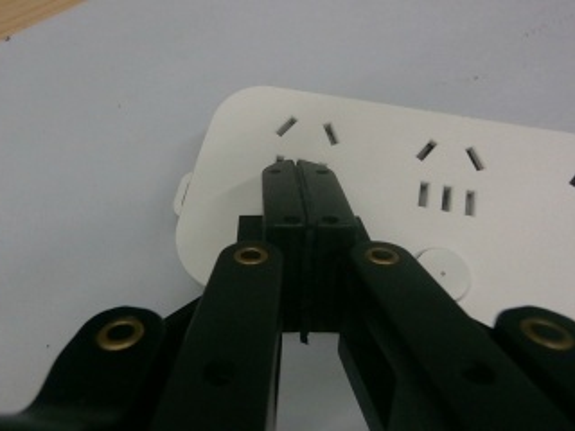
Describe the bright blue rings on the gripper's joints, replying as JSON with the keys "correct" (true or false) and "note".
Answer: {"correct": false, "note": "The rings on the gripper's joints are brass or gold coloured, not bright blue."}
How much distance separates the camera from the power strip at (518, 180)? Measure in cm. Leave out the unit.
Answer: 11.5
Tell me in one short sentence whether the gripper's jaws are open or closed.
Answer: The gripper's jaws are closed, with the two fingertips together.
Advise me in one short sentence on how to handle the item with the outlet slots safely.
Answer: Hold it by its outer casing and keep the metal gripper parts out of the slots.
